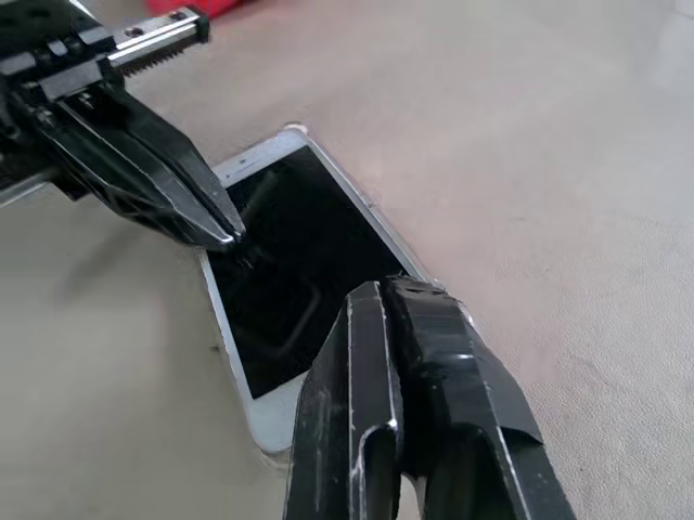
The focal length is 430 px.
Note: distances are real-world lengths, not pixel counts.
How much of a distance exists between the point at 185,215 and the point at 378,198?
6.8 centimetres

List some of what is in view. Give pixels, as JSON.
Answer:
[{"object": "phone", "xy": [286, 291]}]

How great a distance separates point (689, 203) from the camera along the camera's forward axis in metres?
0.125

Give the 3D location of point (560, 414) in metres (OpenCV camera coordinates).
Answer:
(0.053, 0.037, 0.102)

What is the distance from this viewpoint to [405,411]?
0.064 metres

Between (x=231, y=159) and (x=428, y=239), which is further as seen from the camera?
(x=231, y=159)

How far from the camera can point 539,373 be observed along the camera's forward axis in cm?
10.9

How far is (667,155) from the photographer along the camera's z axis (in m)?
0.137

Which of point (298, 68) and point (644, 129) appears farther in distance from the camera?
point (298, 68)

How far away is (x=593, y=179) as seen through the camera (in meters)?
0.139

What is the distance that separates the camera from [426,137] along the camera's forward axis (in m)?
0.172

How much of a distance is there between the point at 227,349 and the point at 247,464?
33 mm

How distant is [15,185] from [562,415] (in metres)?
0.186

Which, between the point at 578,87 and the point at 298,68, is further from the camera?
the point at 298,68

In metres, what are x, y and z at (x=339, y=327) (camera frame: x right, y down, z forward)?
(0.000, 0.012, 0.073)

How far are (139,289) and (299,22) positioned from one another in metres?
0.186

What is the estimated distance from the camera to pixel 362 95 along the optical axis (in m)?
0.199

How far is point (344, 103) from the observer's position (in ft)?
0.655
